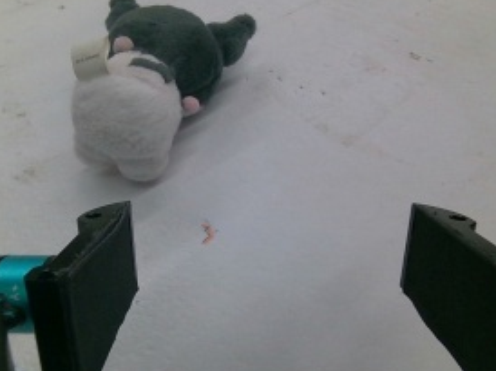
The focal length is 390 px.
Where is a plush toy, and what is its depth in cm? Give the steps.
Position in the image: (147, 69)
Edges: (98, 41), (200, 110)
Apparent span = sqrt((200 - 98)**2 + (110 - 41)**2) = 123 px
Physical span ~ 5.9 cm
Depth = focal length * physical span / apparent span = 390 * 5.9 / 123 = 18.7 cm
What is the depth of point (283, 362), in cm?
14.4
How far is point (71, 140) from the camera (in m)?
0.224
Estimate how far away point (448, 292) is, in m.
0.085
